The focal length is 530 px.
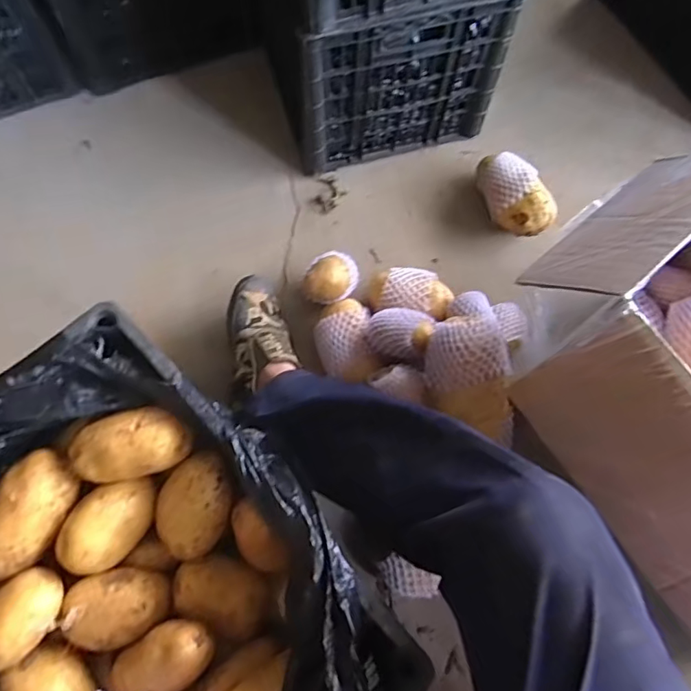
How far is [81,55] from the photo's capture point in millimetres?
903

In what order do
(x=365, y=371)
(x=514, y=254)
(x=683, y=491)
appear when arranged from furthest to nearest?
(x=514, y=254) → (x=365, y=371) → (x=683, y=491)

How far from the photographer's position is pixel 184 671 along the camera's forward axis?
479 mm

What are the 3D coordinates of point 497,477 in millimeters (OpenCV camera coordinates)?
(126, 109, 438)

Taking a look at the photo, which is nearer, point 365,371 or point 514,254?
point 365,371

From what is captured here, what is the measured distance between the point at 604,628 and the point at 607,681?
0.031 m

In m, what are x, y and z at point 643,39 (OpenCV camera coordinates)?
(0.587, -0.603, 1.045)

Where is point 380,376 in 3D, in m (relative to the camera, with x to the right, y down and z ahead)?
(0.049, 0.042, 0.735)

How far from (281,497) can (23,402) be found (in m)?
0.275

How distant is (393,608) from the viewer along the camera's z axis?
0.721 m

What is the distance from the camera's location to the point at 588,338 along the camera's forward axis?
521 millimetres

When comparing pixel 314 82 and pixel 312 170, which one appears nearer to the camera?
pixel 314 82

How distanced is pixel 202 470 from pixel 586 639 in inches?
14.31

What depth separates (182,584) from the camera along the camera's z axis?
0.546m

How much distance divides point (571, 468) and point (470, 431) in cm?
12.6

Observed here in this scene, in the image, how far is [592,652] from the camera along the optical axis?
14.03 inches

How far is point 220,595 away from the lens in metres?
0.534

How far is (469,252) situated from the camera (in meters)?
0.882

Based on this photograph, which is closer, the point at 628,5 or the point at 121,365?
the point at 121,365

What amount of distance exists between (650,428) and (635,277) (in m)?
0.152

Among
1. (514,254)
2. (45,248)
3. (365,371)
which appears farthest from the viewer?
(45,248)

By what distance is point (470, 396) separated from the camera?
0.661m

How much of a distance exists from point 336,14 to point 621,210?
16.92 inches
